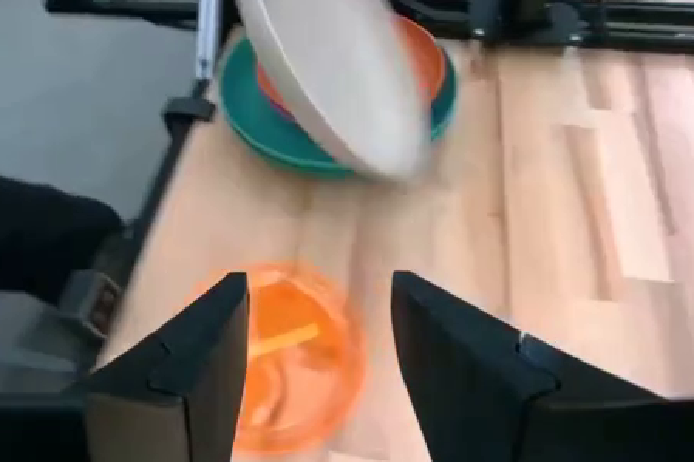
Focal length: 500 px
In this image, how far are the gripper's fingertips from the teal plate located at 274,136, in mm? I'd put it at 432mm.
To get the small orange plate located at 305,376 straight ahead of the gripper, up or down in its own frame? Go down.
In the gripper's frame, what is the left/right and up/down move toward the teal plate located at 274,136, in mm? Move the gripper 20mm to the left and 65mm down.
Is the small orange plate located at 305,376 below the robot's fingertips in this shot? Yes.
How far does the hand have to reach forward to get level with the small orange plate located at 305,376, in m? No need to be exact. 0.23m from the fingertips.
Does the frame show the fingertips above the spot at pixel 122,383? Yes.
